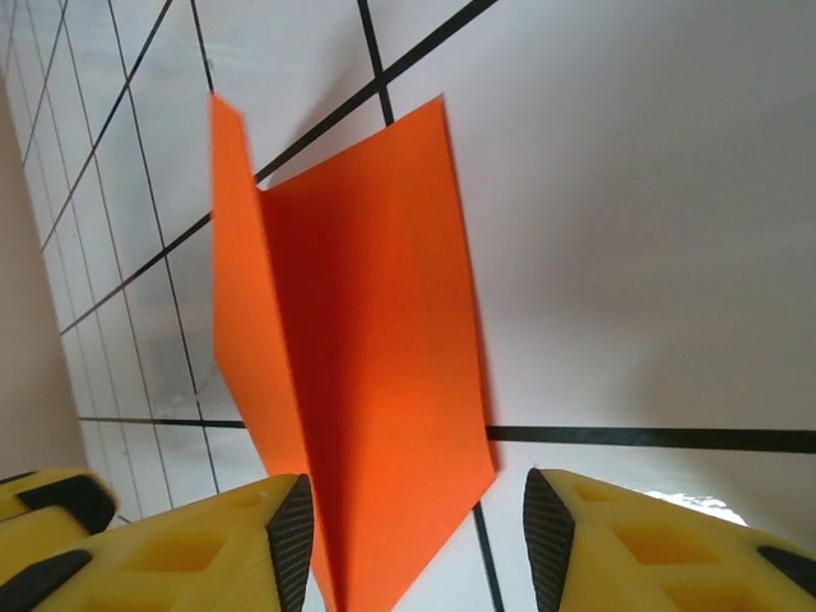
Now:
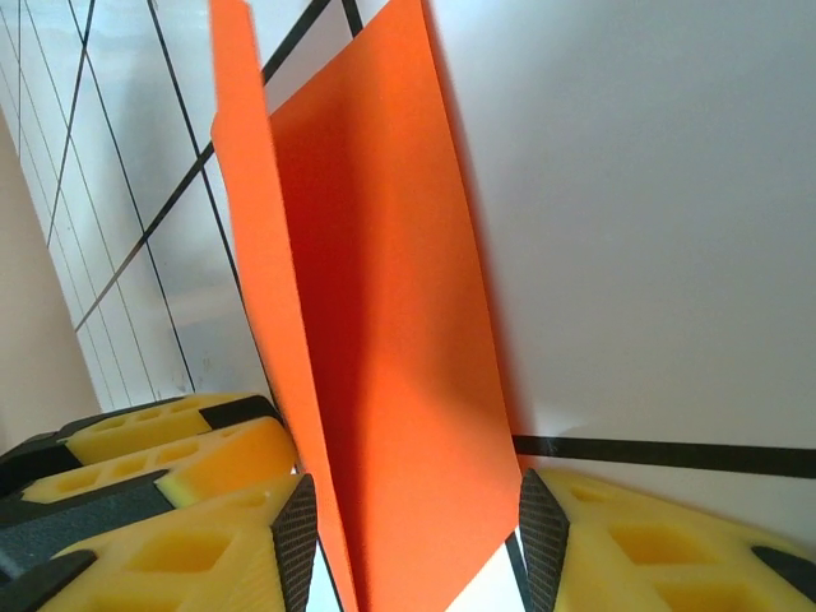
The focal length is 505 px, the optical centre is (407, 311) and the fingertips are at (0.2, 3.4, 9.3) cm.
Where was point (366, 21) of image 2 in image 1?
[395, 120]
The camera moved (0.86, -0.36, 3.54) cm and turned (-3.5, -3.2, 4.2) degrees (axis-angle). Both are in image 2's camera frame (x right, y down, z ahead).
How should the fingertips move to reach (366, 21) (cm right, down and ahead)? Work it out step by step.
Same point in image 1: (395, 120)
Lens distortion: small
Corrected for the turn = (395, 120) rotated by (3.5, 3.2, -4.2) degrees = (408, 84)
Disparity in y = 84 - 21 = 63 px
Pixels from centre = 84 - 311 = -227 px
Depth = (focal length * move down - pixels from centre * move ahead) / disparity = (505 * (-0.36) - (-227) * 3.54) / 63 = (-181.8 - (-803.58)) / 63 = 621.78 / 63 = 9.9 cm
Right of the camera = (x - centre x) * depth / focal length = (366 - 407) * 9.9 / 505 = -0.8 cm
Down from the camera = (y - centre y) * depth / focal length = (21 - 311) * 9.9 / 505 = -5.7 cm
From the fingertips = (right, down, depth) - fingertips = (-0.8, -5.7, 9.9) - (0.2, 3.4, 9.3) = (-1.0, -9.1, 0.6) cm
Between the fingers? no
